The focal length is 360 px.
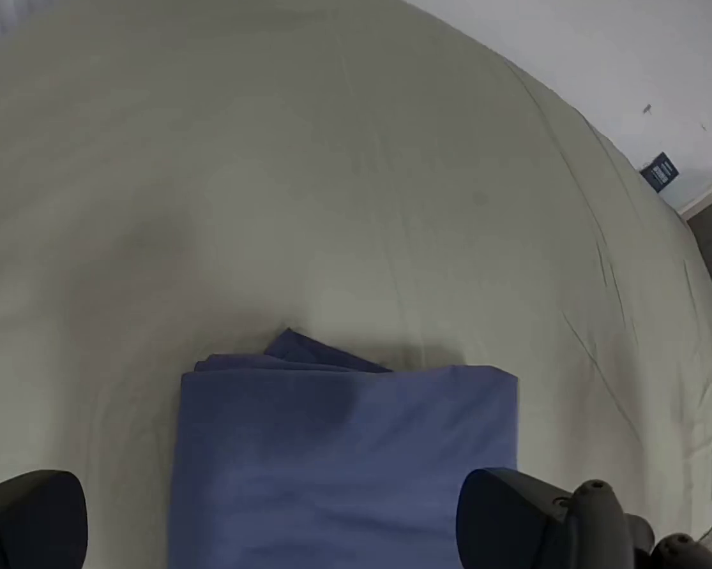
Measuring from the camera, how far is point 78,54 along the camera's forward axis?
0.245 metres

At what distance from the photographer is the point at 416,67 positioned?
45.8 cm

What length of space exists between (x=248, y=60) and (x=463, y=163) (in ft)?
0.837

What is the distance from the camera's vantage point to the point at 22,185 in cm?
17.7

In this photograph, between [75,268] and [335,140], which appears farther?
[335,140]

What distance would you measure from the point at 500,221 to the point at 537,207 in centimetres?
9.6

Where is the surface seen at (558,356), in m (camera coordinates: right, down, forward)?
(0.206, 0.067, 0.331)

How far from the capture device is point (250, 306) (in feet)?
0.721

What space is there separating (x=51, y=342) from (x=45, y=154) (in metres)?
0.155

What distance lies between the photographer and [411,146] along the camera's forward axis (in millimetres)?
359

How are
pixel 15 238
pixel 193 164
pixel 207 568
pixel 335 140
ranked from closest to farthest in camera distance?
pixel 207 568 < pixel 15 238 < pixel 193 164 < pixel 335 140

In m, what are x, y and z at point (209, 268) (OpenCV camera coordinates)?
(-0.092, -0.011, 0.218)

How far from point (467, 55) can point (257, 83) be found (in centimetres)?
46.6

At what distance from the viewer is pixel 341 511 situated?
0.602 feet

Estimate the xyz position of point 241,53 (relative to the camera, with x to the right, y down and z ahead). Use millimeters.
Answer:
(-109, -250, 326)

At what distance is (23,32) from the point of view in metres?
0.228

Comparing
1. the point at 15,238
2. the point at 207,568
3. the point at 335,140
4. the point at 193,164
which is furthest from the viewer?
the point at 335,140

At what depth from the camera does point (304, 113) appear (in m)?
0.316

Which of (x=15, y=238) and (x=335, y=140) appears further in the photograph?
(x=335, y=140)

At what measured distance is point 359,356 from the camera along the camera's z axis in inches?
9.34

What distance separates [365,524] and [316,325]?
130 mm

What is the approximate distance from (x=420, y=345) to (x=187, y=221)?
0.186m
